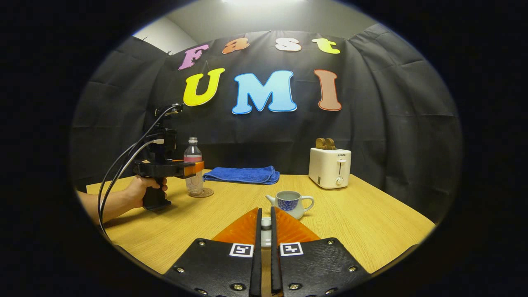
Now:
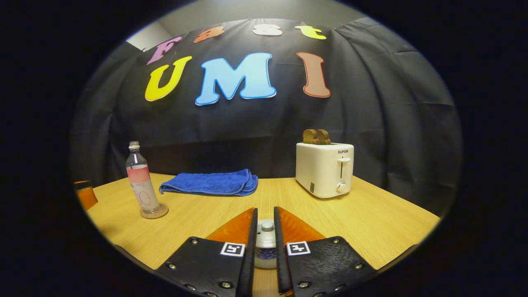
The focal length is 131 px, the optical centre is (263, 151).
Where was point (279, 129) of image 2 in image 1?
[298, 136]
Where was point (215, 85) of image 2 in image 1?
[248, 98]
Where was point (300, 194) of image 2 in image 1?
[310, 185]
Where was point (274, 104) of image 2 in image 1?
[295, 116]
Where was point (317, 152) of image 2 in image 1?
[323, 155]
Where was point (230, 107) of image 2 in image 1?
[260, 117]
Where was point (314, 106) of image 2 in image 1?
[327, 118]
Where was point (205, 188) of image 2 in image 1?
[240, 178]
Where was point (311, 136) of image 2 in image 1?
[321, 143]
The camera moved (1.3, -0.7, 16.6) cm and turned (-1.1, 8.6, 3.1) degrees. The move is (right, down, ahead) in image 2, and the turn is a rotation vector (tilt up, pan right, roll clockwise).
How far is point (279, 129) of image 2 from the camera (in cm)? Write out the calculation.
In image 1: (298, 136)
Lens distortion: small
Corrected for the turn = (298, 136) rotated by (1.1, -8.6, -3.1) degrees = (277, 133)
Shift in y = 133 - 129 = 4 px, too small to triangulate
Estimated depth ≈ 55.2 cm
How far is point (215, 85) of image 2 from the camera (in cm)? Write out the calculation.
In image 1: (248, 98)
Lens distortion: too large to triangulate
Estimated depth ≈ 51.0 cm
